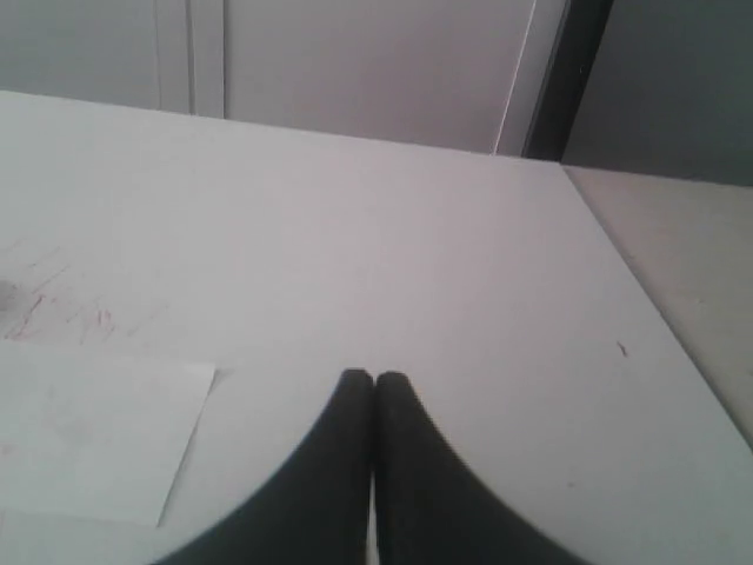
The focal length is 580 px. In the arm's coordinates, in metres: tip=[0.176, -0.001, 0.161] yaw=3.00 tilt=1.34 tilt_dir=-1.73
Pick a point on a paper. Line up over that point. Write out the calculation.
Paper: at (98, 429)
Going straight down, the gripper lands: below the image
Gap right in the image ≈ -0.138 m
Gap up in the image ≈ 0.136 m
Image right, in the arm's axes = (cos(yaw), sin(yaw)) = (cos(3.00), sin(3.00)) = (-0.990, 0.141)
Image up, in the arm's axes = (-sin(yaw), cos(yaw)) = (-0.141, -0.990)
Move = gap right × image right + gap up × image up = -0.138 × (-0.990, 0.141) + 0.136 × (-0.141, -0.990) = (0.117, -0.154) m
Goal = tip + move = (0.176, -0.001) + (0.117, -0.154) = (0.293, -0.155) m
Distance to move = √(0.117² + (-0.154)²) = 0.193 m
Lined up before the move (within 0.02 m)? 0.193 ≥ 0.02, so no
